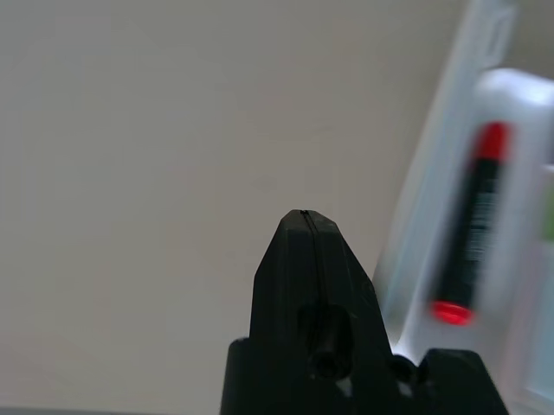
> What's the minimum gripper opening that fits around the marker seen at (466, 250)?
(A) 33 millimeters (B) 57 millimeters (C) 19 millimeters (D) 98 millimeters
(C)
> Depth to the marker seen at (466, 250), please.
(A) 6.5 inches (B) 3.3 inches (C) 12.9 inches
(A)
